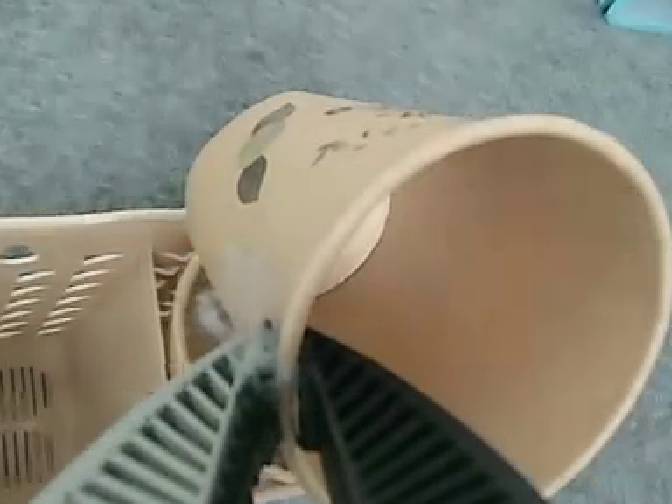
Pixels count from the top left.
(1) When you look at this photo, can you tell me which of the two, the spot at x=128, y=466 or the spot at x=368, y=14, is positioned farther away from the camera that took it?
Solution: The spot at x=368, y=14.
(2) What's the depth of the spot at x=436, y=454 in this frame in centimetres?
Solution: About 9.9 centimeters.
(3) From the spot at x=172, y=146, how far is the spot at x=368, y=14 in centimetres?
Solution: About 15.7 centimeters.
(4) I want to know how far the spot at x=128, y=466 is from the spot at x=412, y=70. [centimetres]
Solution: About 41.3 centimeters.
(5) How far away does the spot at x=412, y=70 sit from the point where this was shot in centimetres?
Solution: About 48.2 centimeters.
(6) How do the spot at x=665, y=172 and the spot at x=433, y=466 compare, which is closer to the camera?
Solution: The spot at x=433, y=466.
(7) Find the distance between the spot at x=172, y=146 and the camera. [centimetres]
Solution: About 40.2 centimeters.
(8) Estimate the distance that separates the spot at x=433, y=466 and the spot at x=665, y=172. [centimetres]
Solution: About 51.9 centimeters.
